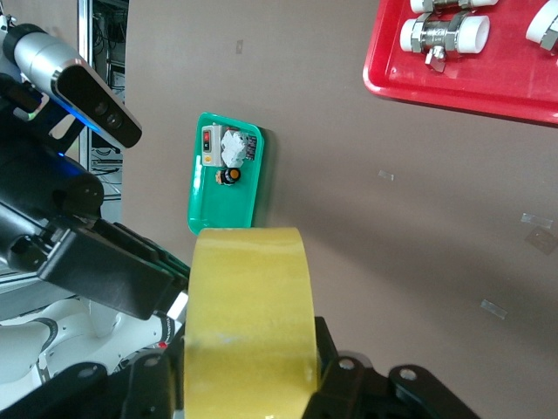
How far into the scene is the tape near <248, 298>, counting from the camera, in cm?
Approx. 12.8 centimetres

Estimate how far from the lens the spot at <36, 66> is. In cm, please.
Approx. 16.4 centimetres

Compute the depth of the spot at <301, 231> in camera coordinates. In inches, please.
Approx. 27.5 inches

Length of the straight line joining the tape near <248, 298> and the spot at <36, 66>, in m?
Approx. 0.154 metres

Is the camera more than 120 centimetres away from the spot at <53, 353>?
No

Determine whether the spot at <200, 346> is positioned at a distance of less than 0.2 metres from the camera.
Yes

